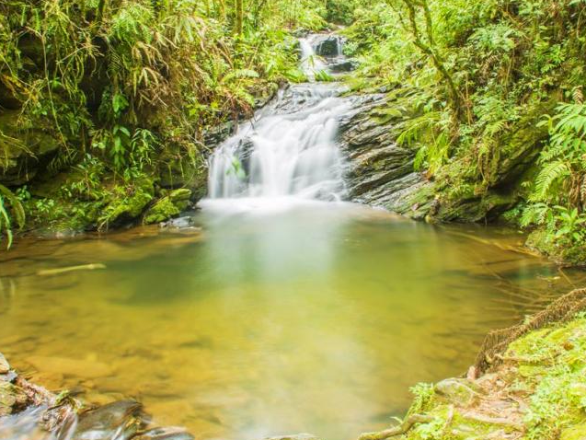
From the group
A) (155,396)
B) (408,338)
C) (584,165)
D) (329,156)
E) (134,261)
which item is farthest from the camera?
(329,156)

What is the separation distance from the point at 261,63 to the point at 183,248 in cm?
525

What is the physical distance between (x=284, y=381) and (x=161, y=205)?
4833 mm

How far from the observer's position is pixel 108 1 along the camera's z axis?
6.33 meters

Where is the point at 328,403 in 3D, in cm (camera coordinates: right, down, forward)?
(24, 118, 311)

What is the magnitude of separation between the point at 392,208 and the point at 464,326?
4538 mm

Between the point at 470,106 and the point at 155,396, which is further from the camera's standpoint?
the point at 470,106

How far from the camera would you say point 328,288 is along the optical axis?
5.13 metres

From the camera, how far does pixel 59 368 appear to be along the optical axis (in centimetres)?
349

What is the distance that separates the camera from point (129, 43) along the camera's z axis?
6625 mm

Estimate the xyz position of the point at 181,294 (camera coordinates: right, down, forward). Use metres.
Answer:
(-1.14, 0.76, 4.98)

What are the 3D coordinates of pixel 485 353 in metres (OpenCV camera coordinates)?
(1.16, 0.80, 2.85)

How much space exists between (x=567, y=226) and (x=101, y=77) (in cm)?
662

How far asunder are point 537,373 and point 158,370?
2492 millimetres

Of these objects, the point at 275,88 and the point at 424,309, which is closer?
the point at 424,309

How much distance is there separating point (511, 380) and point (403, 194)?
6453 mm

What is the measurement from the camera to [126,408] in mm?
2983

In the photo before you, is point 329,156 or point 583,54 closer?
point 583,54

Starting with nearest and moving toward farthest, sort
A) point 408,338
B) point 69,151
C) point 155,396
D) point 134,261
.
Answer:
point 155,396 → point 408,338 → point 134,261 → point 69,151

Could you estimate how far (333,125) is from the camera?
9847 millimetres

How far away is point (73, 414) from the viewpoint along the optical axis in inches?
115

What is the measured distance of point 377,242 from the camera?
6.58 m

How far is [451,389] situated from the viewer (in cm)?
232
